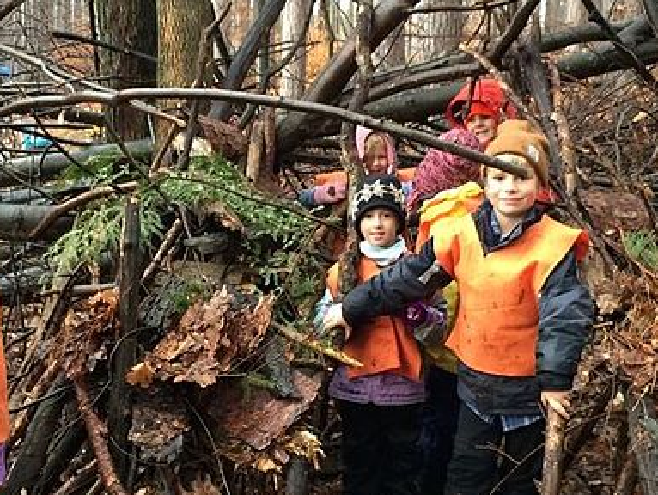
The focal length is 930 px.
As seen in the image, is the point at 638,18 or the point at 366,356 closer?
the point at 366,356

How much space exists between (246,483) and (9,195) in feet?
8.78

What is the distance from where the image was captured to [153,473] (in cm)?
360

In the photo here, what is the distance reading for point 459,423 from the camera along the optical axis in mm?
3874

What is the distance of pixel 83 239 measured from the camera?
4.03 m

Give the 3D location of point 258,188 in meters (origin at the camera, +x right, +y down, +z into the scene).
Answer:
(-0.36, -0.30, 4.67)

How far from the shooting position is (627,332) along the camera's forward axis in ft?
11.1

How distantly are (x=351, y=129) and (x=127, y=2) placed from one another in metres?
2.62

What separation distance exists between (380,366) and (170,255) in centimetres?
104

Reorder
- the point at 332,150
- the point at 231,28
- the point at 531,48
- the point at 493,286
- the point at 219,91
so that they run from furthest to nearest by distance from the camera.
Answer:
the point at 231,28, the point at 332,150, the point at 531,48, the point at 493,286, the point at 219,91

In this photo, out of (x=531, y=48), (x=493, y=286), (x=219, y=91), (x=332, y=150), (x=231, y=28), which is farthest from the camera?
(x=231, y=28)

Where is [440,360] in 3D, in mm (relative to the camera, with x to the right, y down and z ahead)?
(497, 506, 4232)

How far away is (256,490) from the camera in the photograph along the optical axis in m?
3.76

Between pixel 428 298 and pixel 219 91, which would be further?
pixel 428 298

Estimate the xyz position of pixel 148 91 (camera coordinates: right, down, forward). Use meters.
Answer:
(-0.61, -0.53, 3.11)

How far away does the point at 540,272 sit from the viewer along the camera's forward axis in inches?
140

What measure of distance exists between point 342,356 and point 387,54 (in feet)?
12.8

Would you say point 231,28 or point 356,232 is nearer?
point 356,232

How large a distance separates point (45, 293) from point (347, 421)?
149 cm

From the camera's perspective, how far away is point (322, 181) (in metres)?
5.10

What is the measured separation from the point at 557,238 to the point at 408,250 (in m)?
0.81

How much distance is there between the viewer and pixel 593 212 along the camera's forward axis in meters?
4.13

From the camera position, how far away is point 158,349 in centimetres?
350
